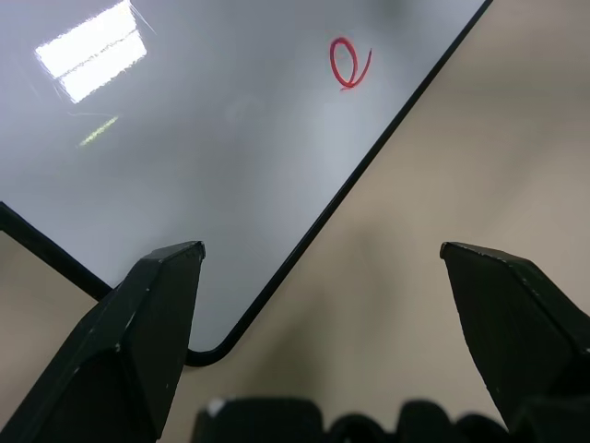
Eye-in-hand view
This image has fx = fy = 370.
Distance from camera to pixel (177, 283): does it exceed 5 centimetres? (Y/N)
Y
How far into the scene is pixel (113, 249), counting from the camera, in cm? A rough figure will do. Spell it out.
eleven centimetres
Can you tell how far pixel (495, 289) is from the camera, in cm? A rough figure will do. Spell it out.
eight centimetres
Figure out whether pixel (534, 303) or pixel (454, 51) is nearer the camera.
pixel (534, 303)
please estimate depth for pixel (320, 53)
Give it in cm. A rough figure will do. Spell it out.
sixteen centimetres
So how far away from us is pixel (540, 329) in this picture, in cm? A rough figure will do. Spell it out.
six centimetres
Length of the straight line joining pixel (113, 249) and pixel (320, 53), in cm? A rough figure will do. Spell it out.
twelve centimetres
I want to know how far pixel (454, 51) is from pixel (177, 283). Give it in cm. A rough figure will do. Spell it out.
twenty-four centimetres
